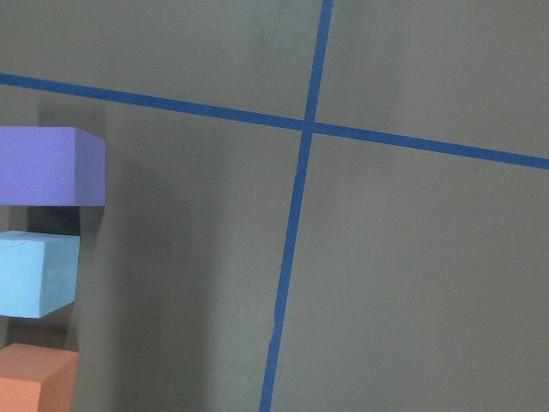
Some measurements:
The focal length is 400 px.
i need the depth for the blue block at column 34, row 275
Answer in mm. Answer in JSON. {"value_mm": 303}
Point column 111, row 307 — depth? Answer in mm. Answer in JSON. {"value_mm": 371}
Say how far the blue block at column 34, row 275 is from point column 468, row 75. Answer in mm. Answer in JSON. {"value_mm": 421}
Give the 3D distance separating point column 10, row 354 and point column 448, row 378. Answer in mm. Answer in JSON. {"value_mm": 403}
I need to know if point column 459, row 45 is closer than 200 mm to the camera. Answer in JSON. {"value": false}
What is the depth value of point column 488, row 396? Answer in mm. Answer in JSON. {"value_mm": 386}
Depth to point column 504, row 61, please. Answer in mm. Answer in JSON. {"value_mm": 384}
